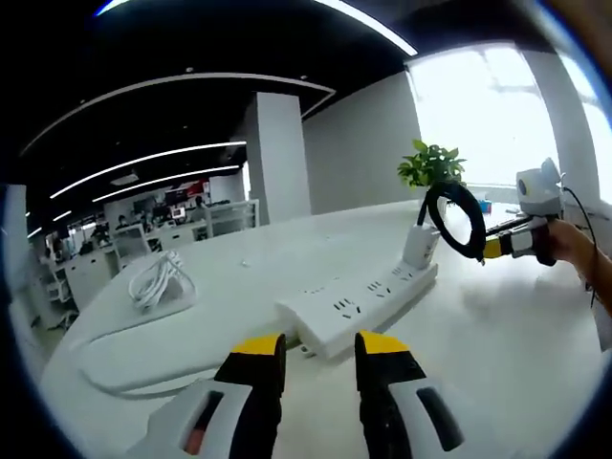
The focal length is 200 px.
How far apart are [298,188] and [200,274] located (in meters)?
2.82

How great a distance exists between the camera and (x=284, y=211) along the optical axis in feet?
9.78

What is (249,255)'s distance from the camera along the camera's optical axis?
0.48 metres

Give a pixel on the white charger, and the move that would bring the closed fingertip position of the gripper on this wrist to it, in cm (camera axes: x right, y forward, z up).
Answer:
(421, 246), offset (12.9, 9.3, 4.3)

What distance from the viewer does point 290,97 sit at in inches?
104.84

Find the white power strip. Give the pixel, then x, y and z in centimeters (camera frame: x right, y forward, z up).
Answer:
[359,306], at (4.0, 17.2, -5.9)

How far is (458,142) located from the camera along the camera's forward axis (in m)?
1.64

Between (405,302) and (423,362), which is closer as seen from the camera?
(423,362)

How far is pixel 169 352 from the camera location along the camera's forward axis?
5.44 inches

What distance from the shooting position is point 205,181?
464.6cm

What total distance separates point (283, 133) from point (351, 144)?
107.0 centimetres

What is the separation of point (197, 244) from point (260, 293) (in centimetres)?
62.1

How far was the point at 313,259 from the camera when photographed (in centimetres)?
39.8

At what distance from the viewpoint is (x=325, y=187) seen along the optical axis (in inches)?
144.06

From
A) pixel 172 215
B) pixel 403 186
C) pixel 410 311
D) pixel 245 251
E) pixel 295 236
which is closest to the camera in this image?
pixel 410 311

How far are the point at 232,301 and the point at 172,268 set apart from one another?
0.501ft

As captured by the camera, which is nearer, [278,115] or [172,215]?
[278,115]

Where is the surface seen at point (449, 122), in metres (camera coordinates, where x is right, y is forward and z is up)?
(1.537, 1.633, 1.335)

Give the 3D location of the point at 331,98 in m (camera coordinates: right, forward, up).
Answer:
(0.281, 2.847, 2.414)

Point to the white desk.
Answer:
(497, 363)
